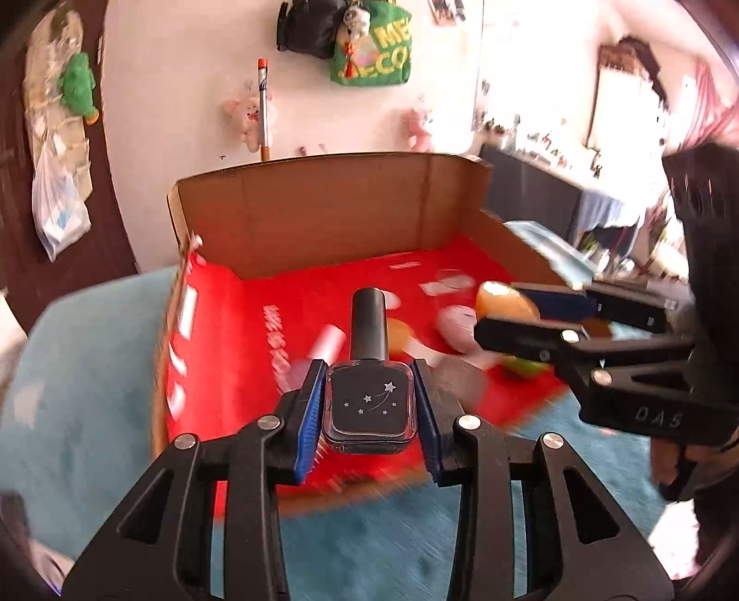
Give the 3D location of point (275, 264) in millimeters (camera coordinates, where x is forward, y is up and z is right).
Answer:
(319, 35, -107)

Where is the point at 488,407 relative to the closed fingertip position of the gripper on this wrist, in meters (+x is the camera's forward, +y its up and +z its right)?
(0.076, -0.057, 0.101)

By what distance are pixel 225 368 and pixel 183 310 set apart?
6.4cm

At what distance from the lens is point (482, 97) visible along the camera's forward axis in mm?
1145

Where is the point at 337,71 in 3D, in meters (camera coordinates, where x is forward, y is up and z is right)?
(0.795, 0.808, -0.105)

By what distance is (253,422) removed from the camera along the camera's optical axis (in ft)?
0.24

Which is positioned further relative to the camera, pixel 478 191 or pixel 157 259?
pixel 157 259

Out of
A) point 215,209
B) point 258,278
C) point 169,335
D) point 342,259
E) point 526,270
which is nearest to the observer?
point 169,335

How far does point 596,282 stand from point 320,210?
266mm

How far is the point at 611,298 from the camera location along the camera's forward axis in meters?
0.12

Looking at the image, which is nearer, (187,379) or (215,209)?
(187,379)

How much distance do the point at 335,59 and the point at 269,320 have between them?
1.02 m

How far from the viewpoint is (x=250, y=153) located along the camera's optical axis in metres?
0.99

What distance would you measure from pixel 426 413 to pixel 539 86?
6.612 feet

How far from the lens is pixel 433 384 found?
98 millimetres

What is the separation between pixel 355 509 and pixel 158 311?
0.970 feet

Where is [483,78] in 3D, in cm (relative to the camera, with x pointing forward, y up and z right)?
(107.1, 112.4, 60.5)

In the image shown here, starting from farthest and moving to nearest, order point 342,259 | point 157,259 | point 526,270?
point 157,259
point 342,259
point 526,270

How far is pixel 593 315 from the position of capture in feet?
0.39

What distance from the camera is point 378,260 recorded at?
0.36 metres

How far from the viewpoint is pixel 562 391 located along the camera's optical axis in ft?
0.68

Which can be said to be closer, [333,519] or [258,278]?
[333,519]

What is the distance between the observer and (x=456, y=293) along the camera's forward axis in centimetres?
32.3

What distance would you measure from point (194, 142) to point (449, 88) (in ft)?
3.84

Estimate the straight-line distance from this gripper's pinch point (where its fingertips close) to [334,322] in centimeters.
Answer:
14.7

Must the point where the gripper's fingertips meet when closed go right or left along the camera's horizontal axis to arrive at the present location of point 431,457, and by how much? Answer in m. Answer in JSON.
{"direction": "right", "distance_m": 0.020}

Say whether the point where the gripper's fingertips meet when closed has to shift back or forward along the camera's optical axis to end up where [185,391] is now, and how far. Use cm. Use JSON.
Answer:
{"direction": "forward", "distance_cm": 3.7}
